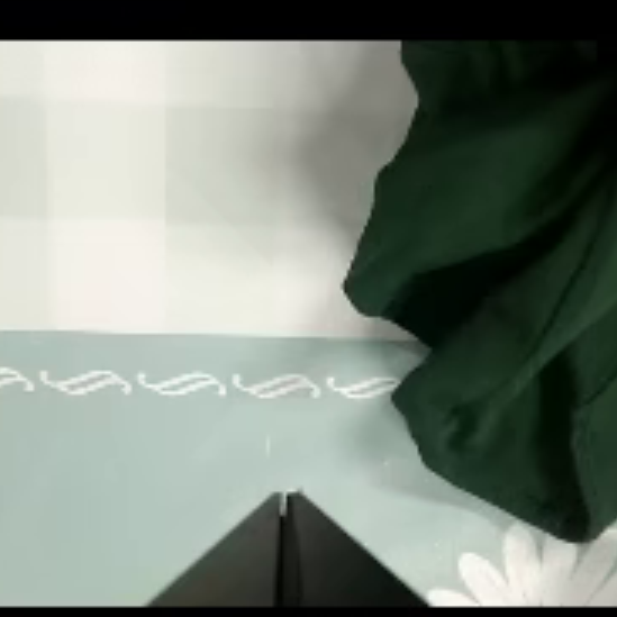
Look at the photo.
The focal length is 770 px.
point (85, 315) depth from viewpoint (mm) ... 288
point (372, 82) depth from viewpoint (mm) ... 285
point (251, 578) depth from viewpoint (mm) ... 138
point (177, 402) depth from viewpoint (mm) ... 297
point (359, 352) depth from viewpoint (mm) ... 302
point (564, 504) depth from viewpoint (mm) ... 307
